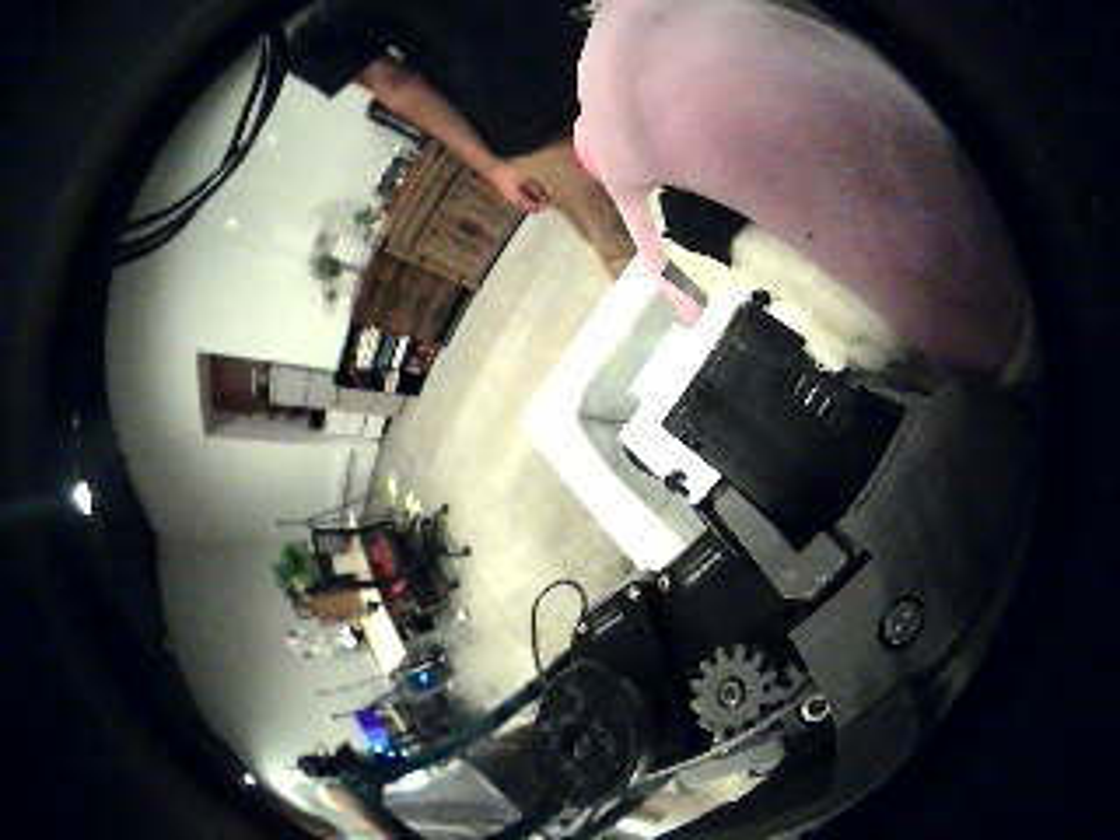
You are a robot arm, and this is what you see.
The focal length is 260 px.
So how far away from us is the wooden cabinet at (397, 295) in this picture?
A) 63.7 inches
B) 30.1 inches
A)

